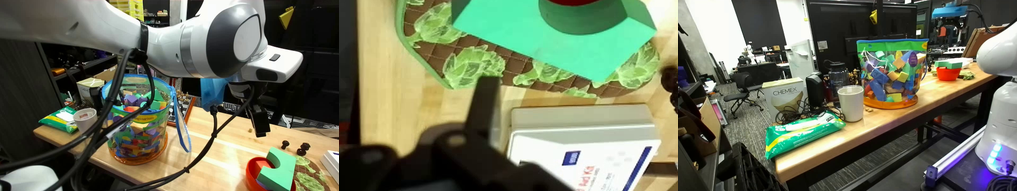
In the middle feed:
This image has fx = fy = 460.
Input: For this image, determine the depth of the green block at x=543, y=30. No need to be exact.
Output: 36 centimeters.
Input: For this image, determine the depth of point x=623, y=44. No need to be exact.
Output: 39 centimeters.
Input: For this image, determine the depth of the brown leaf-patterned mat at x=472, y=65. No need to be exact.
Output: 52 centimeters.
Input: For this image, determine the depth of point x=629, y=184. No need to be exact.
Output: 73 centimeters.
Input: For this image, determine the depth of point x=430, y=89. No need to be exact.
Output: 59 centimeters.
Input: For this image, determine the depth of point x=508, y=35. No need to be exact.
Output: 36 centimeters.
